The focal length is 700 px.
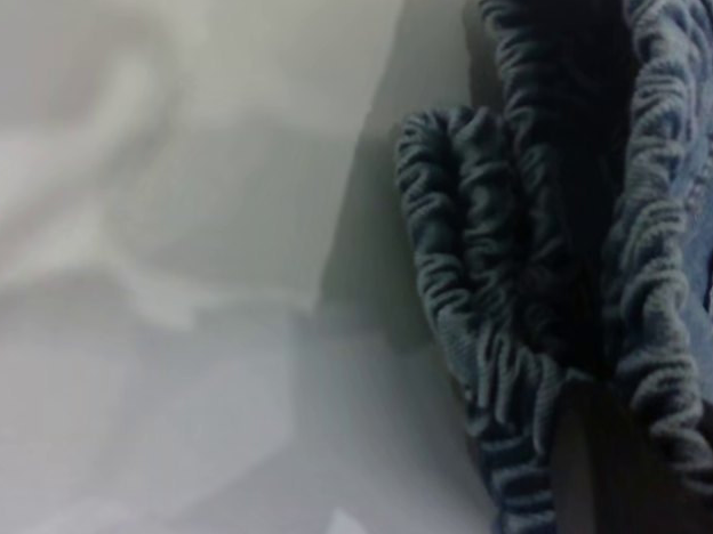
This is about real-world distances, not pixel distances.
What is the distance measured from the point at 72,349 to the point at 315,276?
0.053 meters

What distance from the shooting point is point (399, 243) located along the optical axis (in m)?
0.169

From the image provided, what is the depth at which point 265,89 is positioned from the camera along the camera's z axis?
14.5cm

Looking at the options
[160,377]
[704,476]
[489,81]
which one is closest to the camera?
[704,476]

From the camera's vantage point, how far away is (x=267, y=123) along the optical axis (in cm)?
14.5

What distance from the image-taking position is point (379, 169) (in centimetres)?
16.4

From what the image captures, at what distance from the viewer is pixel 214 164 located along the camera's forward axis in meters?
0.139

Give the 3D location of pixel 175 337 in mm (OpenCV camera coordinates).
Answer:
(-35, 14, 136)

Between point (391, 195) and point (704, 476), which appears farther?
point (391, 195)

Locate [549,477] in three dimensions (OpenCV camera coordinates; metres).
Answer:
(0.037, 0.041, 0.135)

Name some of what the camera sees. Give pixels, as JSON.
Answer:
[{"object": "waistband", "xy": [493, 281]}]

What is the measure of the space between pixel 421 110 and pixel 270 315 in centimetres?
6.3

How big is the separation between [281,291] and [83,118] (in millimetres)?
52

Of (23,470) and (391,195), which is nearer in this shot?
(23,470)

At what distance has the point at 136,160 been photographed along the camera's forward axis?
12.9 cm

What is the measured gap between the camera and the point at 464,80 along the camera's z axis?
179 millimetres

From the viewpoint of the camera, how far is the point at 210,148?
0.138 meters
